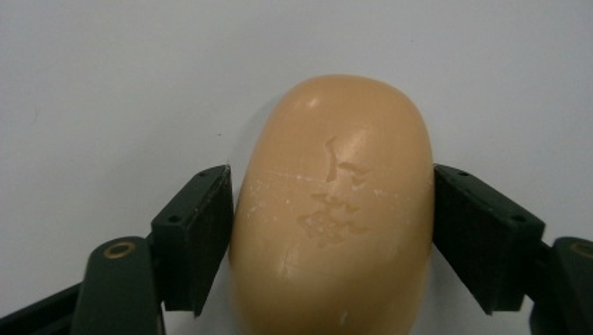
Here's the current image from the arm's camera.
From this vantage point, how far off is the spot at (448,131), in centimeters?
approximately 11.4 cm
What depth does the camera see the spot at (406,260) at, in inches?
approximately 2.8 in
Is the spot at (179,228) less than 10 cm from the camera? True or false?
true
